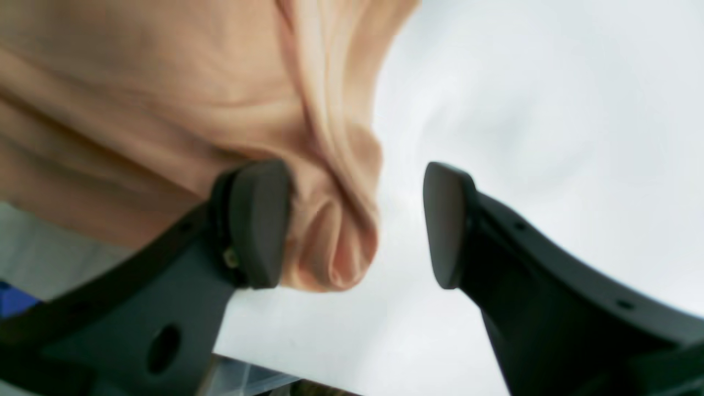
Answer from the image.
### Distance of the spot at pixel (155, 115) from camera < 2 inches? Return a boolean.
false

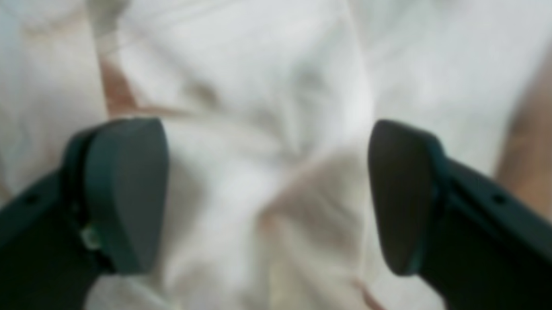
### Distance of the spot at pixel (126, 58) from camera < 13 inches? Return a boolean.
true

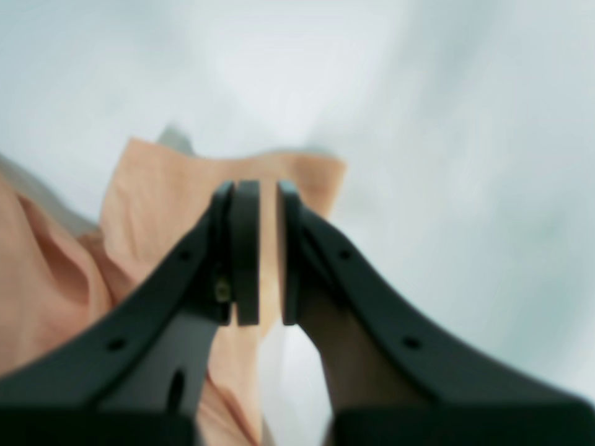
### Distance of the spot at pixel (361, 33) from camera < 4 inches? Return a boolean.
false

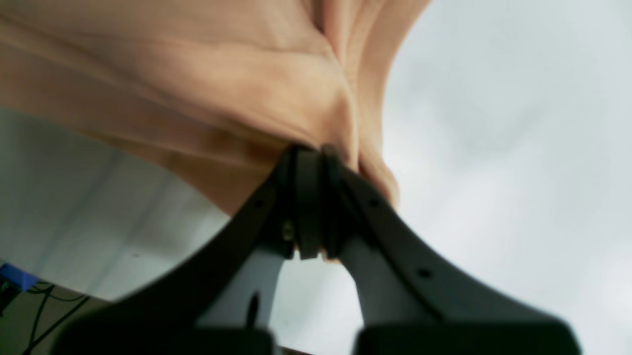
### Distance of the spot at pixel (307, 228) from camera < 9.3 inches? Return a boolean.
true

